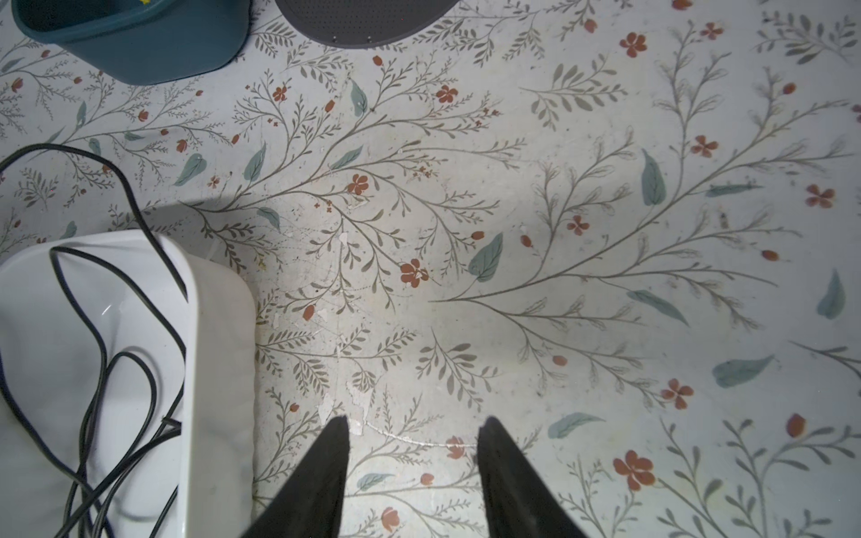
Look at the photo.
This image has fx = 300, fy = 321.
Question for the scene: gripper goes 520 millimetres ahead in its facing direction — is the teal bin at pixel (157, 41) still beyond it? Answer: No.
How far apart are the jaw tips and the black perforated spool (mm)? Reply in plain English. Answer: The Euclidean distance from the gripper fingertips to the black perforated spool is 286 millimetres.
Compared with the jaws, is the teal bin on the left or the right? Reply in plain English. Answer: To reach the teal bin, the hand has to go left.
